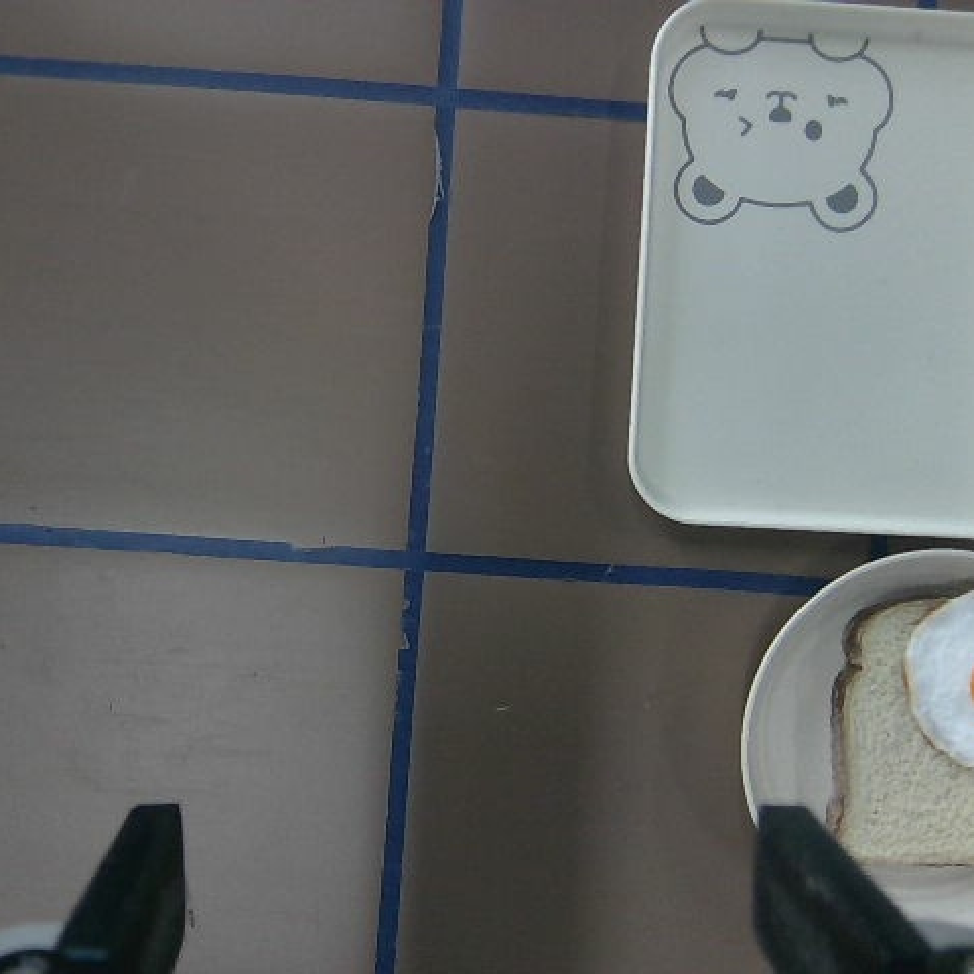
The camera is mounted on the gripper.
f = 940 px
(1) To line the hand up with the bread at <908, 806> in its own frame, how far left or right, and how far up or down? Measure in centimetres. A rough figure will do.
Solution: right by 25, then down by 14
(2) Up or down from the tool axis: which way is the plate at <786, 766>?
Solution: down
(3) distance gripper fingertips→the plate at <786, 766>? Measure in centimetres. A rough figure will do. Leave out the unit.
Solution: 39
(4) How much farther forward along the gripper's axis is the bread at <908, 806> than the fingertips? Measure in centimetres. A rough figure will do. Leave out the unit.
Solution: 30
